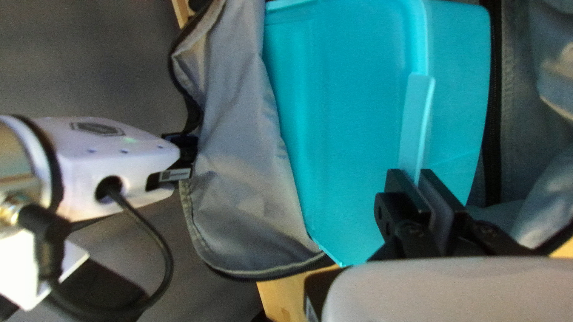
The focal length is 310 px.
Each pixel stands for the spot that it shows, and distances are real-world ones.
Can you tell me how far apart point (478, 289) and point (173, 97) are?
2.566 feet

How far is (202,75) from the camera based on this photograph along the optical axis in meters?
0.287

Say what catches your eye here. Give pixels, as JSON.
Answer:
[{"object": "lunch box", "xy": [352, 119]}]

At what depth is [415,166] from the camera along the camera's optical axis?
14.2cm

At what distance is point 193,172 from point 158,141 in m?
0.071

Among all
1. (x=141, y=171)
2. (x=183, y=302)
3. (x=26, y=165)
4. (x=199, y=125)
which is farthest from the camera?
(x=183, y=302)

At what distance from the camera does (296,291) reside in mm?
621

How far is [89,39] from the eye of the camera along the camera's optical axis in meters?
0.646

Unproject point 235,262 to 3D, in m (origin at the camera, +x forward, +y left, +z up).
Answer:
(0.311, 0.049, -0.095)

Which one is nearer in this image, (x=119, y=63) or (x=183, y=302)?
(x=119, y=63)

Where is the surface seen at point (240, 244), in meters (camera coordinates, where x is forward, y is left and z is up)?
(0.306, 0.043, -0.075)

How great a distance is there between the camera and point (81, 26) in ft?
2.083

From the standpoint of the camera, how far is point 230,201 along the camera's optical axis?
0.984 ft

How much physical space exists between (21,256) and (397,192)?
0.730ft

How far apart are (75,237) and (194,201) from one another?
57.1 centimetres

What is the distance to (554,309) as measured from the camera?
0.067 meters

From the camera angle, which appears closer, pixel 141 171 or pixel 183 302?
pixel 141 171

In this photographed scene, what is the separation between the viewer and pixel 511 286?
7.2 centimetres
